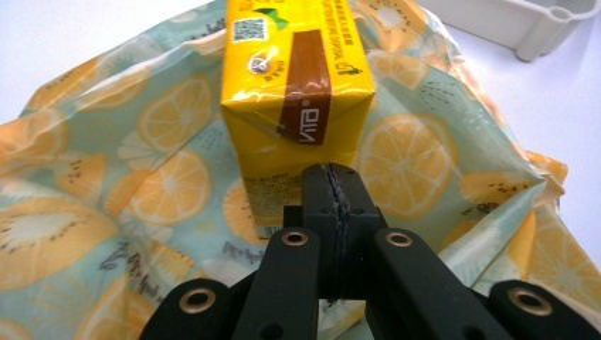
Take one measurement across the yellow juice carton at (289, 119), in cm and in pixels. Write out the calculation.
Actual size ≈ 4.5 cm
Opposite edges: (226, 119), (363, 119)
Size in pixels = 363 − 226 = 137 px
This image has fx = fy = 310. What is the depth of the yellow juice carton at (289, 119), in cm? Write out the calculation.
Depth = focal length × actual size / size in pixels = 310 × 4.5 / 137 = 10.2 cm
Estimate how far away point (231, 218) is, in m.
0.170
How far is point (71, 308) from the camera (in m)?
0.098
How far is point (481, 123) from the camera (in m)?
0.116
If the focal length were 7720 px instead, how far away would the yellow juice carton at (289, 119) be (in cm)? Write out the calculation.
Depth = focal length × actual size / size in pixels = 7720 × 4.5 / 137 = 253.6 cm
